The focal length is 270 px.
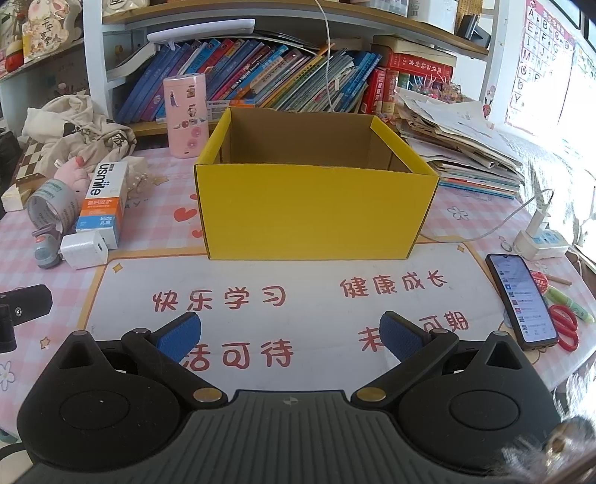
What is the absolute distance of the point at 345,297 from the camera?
0.282 meters

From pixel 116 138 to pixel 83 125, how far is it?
8.7cm

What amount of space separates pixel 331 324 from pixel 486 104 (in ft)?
2.354

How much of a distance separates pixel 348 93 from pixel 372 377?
25.02 inches

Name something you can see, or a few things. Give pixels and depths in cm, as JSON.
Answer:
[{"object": "empty yellow box", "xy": [317, 212], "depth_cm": 27.6}, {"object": "desk mat", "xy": [298, 372], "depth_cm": 21.9}]

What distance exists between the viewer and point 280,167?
0.241 m

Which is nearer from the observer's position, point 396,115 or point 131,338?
point 131,338

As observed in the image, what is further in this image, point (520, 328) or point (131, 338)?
point (520, 328)

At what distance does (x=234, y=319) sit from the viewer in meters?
0.255

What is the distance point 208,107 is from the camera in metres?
0.537

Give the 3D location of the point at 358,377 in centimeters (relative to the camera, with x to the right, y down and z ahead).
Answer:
(6.1, 11.3, 21.7)

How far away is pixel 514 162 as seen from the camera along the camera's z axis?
411 millimetres

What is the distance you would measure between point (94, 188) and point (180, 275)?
0.190 metres

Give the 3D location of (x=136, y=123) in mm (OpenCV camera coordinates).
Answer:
(-382, -314, 575)

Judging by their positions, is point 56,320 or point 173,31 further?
point 173,31

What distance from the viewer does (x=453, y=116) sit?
1.732ft

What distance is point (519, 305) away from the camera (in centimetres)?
26.1

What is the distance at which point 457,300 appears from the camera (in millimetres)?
283
